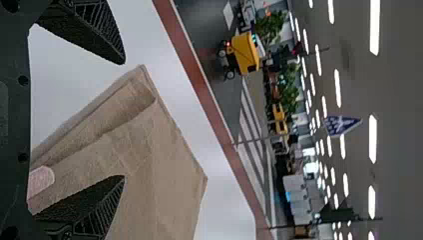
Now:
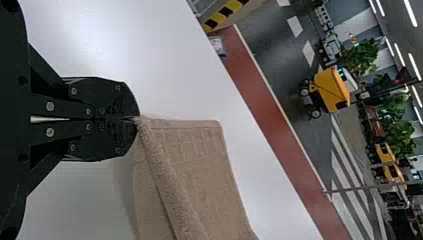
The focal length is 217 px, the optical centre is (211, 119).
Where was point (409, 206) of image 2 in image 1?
[288, 152]
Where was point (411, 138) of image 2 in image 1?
[296, 100]
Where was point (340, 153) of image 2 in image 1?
[246, 111]
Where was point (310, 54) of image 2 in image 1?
[230, 16]
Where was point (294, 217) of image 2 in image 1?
[215, 158]
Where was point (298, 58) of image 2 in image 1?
[219, 19]
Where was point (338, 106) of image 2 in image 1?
[249, 69]
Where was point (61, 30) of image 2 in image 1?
out of view
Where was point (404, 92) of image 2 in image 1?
[296, 63]
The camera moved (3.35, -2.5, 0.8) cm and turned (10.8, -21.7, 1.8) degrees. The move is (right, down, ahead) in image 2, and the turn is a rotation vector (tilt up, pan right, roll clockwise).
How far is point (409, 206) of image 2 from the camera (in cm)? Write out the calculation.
Match in image 1: (288, 152)
Lens distortion: small
Without the rotation = (288, 152) rotated by (-10.8, 21.7, -1.8) degrees = (412, 206)
Shift in x = 412 - 409 = 3 px, too small to triangulate
Estimated depth: about 604.0 cm
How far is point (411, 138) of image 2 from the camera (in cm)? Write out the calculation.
Match in image 1: (296, 100)
Lens distortion: small
Without the rotation = (296, 100) rotated by (-10.8, 21.7, -1.8) degrees = (414, 137)
Shift in x = 414 - 411 = 3 px, too small to triangulate
Estimated depth: about 844.4 cm
